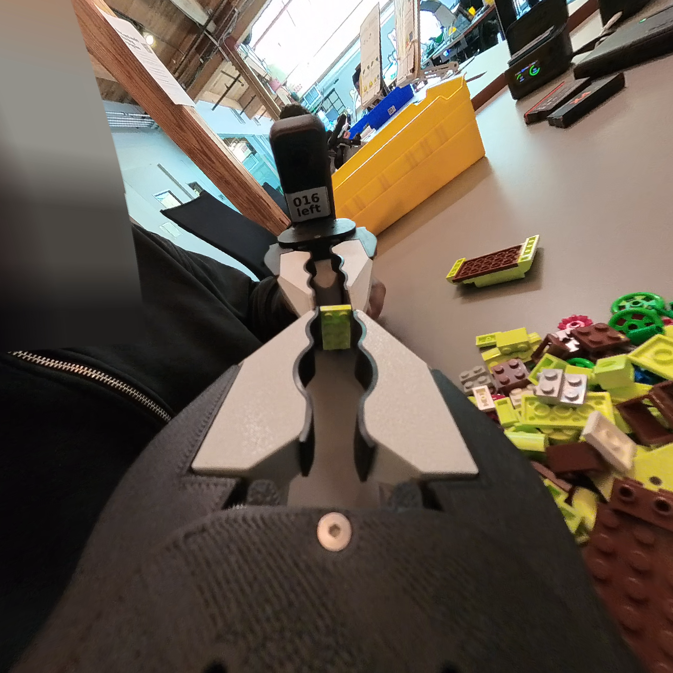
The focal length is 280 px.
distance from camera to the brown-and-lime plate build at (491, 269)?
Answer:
21.3 cm
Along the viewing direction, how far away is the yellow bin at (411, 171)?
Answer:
41.4 cm
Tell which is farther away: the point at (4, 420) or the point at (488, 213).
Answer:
the point at (488, 213)
